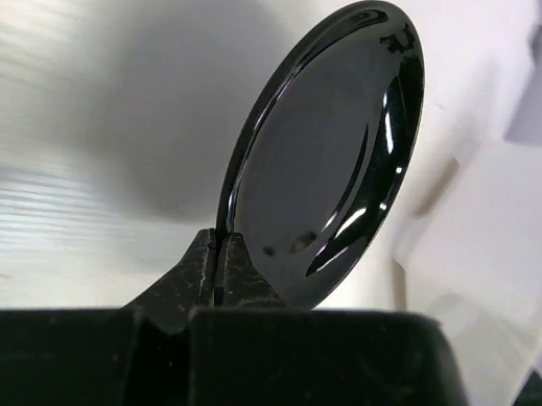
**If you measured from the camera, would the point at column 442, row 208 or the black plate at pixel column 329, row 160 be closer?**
The black plate at pixel column 329, row 160

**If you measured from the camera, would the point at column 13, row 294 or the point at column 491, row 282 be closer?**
The point at column 13, row 294

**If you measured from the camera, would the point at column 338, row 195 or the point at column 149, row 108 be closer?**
The point at column 149, row 108

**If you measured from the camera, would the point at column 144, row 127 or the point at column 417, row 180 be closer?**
The point at column 144, row 127

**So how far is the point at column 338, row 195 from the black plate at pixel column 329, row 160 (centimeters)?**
2.8 centimeters

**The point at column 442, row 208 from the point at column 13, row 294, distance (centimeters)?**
48.1 centimeters

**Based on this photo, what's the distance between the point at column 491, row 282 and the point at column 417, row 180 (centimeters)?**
13.1 centimeters

